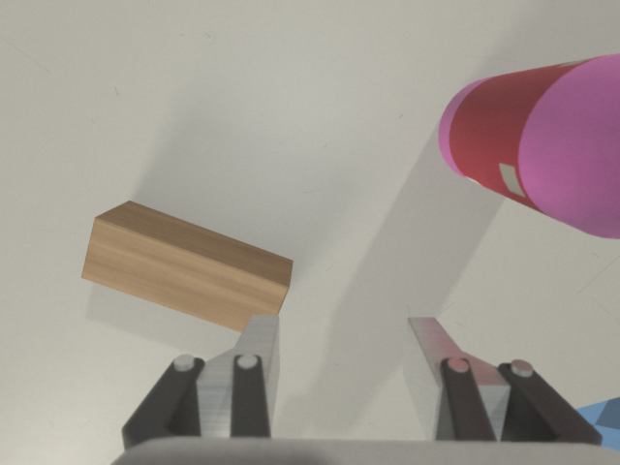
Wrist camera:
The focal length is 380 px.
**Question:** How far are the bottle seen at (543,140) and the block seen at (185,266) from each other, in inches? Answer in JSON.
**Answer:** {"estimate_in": 5.2}

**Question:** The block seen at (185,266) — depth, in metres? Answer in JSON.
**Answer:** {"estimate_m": 0.158}

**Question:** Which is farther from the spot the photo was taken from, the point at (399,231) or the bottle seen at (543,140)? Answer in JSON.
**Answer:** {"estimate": "point at (399,231)"}

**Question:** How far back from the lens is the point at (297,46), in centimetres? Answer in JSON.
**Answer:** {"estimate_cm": 16.1}

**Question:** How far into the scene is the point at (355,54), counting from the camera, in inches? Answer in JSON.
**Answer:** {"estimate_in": 6.4}

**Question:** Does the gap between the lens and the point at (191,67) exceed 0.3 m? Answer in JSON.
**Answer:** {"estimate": false}

